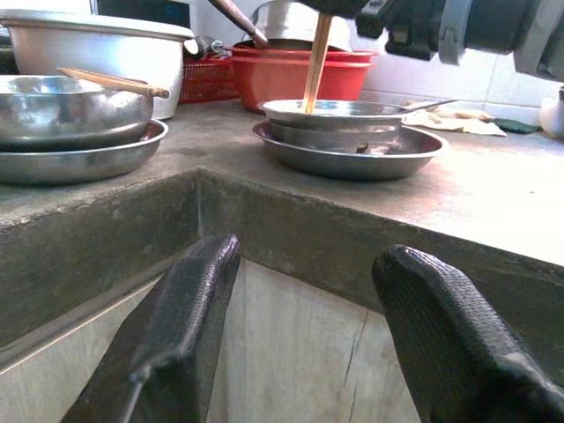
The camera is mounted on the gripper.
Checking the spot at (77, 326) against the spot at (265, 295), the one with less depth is the spot at (77, 326).
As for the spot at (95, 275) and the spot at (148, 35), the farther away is the spot at (148, 35).
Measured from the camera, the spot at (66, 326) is 25.2 cm away.
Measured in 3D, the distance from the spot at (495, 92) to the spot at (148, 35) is 60.8 cm.
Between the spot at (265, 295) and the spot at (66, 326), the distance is 17.0 cm.
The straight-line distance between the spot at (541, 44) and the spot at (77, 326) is 34.3 cm.
